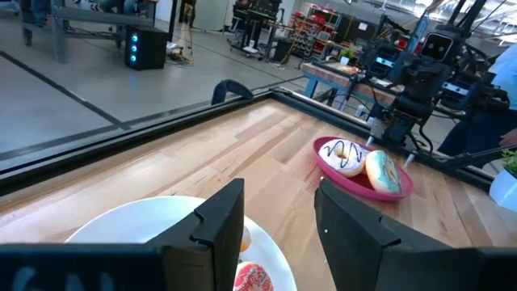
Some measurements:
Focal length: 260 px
How wide must the gripper open to fit around the yellow-white donut at [343, 154], in cm? Reply in plain English.
Answer:
Around 8.3 cm across.
Tell me the distance from the viewpoint to the yellow-iced donut at [381, 169]. Use cm. Reply in plain English.
Answer:
I'd say 44.2 cm.
Which is closer to the camera if you compare the yellow-white donut at [343, 154] and the white plate? Reply in plain English.
Answer:
Closer: the white plate
